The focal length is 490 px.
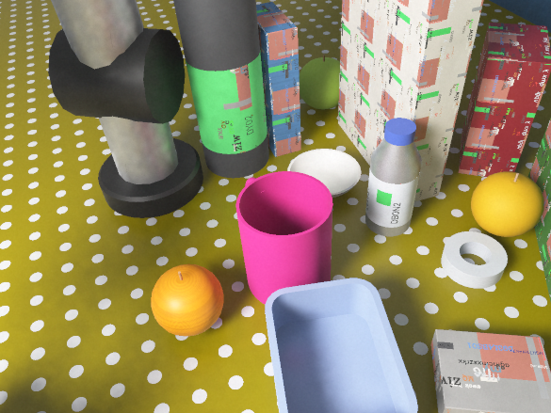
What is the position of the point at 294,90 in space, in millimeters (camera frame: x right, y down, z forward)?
(24, -145, 619)

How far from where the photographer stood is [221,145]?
2.022 ft

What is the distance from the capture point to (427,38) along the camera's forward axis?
1.471ft

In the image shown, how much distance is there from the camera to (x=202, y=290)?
0.45 m

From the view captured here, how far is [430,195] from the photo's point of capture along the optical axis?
0.60 m

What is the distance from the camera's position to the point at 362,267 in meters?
0.53

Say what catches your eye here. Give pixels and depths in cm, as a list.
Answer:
- box (494, 381): 40.2 cm
- bin (337, 362): 44.9 cm
- bottle (393, 179): 50.2 cm

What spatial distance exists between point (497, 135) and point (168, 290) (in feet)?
1.36

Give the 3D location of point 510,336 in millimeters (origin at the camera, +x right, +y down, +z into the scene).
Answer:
(206, 114, 430)

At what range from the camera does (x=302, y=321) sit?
483 mm

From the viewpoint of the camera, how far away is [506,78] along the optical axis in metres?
0.53

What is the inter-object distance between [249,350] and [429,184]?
289 millimetres

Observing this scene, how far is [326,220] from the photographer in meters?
0.44

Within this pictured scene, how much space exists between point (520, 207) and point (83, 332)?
18.13 inches
